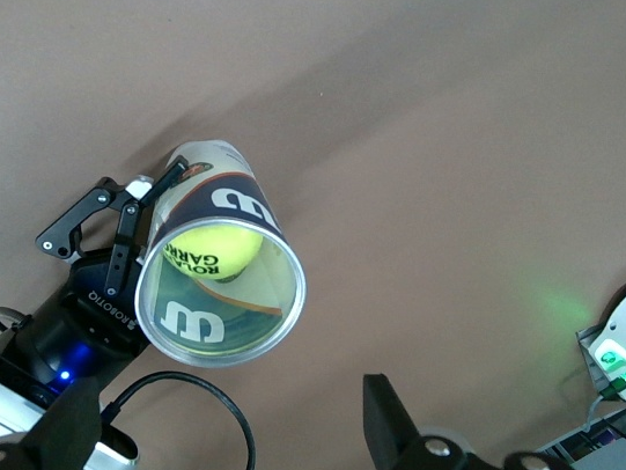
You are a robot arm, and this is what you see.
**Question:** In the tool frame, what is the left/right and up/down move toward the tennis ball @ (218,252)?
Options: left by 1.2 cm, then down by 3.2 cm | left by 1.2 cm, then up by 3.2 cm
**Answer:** left by 1.2 cm, then up by 3.2 cm

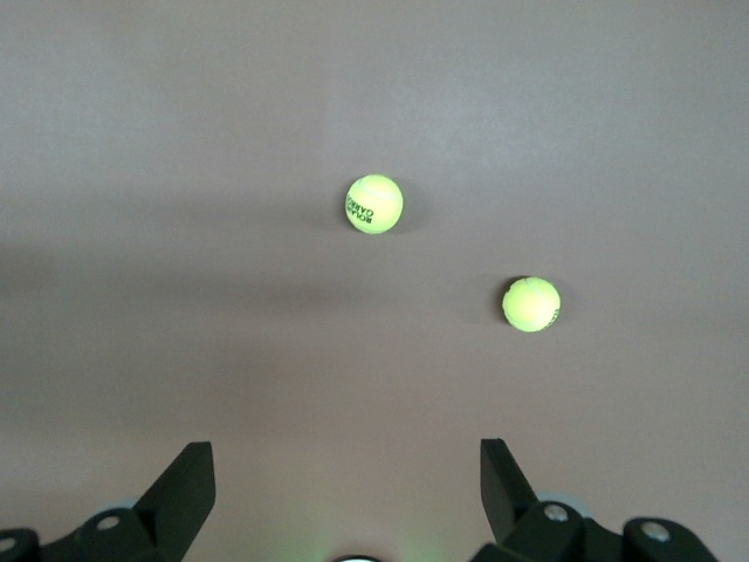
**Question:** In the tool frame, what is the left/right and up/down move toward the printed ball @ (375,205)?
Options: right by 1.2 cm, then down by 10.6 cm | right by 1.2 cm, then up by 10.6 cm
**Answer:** right by 1.2 cm, then up by 10.6 cm

